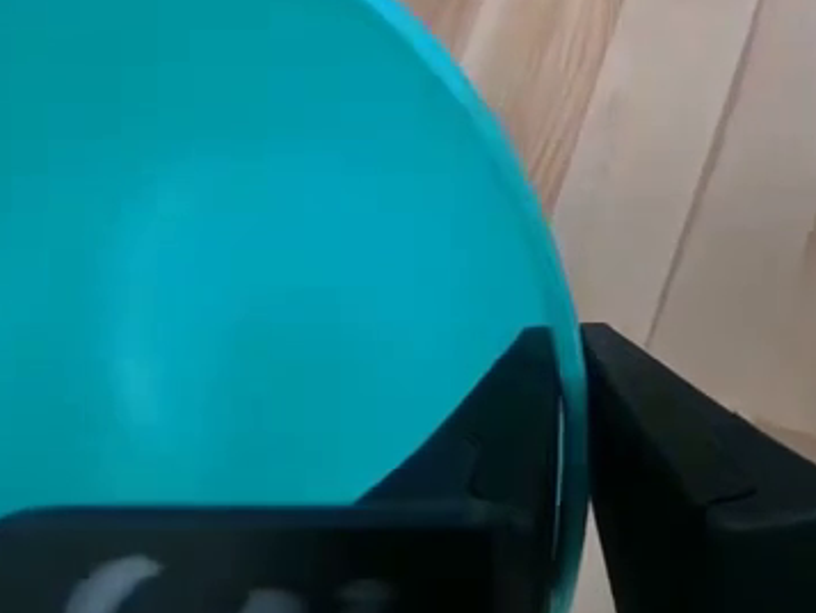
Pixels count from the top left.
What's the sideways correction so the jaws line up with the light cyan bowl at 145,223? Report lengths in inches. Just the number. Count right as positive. -3.3
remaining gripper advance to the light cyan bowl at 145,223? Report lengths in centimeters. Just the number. 4.7
